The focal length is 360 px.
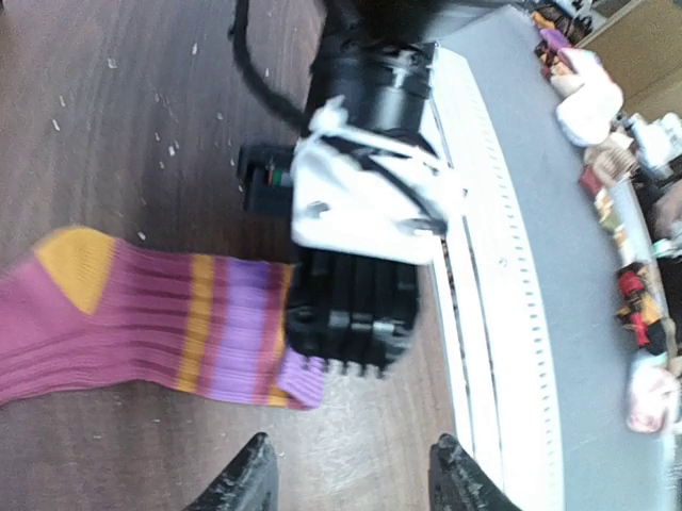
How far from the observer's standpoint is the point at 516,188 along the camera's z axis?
345 millimetres

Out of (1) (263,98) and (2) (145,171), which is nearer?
(2) (145,171)

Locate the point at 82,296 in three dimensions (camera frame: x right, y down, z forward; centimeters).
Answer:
(-14.6, 1.6, 15.9)

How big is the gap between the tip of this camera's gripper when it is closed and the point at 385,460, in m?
0.14

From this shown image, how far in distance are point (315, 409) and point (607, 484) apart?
380 mm

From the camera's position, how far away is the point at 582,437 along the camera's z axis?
0.29m

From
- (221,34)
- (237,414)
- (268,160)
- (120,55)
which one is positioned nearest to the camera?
(268,160)

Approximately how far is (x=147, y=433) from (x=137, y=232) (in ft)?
0.38

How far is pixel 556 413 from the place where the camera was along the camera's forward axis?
0.28 metres

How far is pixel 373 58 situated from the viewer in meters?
0.13

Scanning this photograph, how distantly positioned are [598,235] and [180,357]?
1.641ft

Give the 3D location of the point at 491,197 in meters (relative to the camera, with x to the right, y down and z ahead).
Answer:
(0.136, -0.066, 0.322)

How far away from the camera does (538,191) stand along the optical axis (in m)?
0.37

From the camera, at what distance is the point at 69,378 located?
145mm

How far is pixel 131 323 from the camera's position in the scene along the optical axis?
6.60 inches

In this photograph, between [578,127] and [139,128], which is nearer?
[139,128]

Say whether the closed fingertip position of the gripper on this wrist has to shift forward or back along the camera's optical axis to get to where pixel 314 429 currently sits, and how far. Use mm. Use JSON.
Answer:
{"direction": "forward", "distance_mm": 104}

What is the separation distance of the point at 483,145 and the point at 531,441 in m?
0.29

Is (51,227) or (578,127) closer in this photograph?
(51,227)

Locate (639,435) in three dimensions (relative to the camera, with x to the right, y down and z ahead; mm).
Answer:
(404, 236, 349)

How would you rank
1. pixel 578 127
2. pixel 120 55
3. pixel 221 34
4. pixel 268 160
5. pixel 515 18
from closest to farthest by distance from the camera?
pixel 268 160
pixel 120 55
pixel 221 34
pixel 578 127
pixel 515 18

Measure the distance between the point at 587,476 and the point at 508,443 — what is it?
0.493 ft

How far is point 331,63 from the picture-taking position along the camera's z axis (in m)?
0.14

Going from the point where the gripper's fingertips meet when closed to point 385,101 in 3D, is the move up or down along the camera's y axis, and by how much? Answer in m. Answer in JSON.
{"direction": "up", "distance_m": 0.122}

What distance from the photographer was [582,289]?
0.35 metres

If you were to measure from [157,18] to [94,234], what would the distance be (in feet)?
0.68

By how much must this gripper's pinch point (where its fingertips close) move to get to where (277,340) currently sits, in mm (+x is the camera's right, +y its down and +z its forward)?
(-42, -11, 104)
